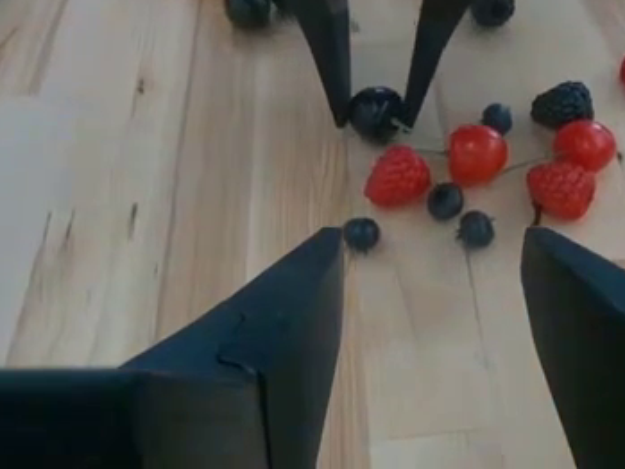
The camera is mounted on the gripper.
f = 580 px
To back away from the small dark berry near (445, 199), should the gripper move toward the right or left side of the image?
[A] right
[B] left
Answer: B
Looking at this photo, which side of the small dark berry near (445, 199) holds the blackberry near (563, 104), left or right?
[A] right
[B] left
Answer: A
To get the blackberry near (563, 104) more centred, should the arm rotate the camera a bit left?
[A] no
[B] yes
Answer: A
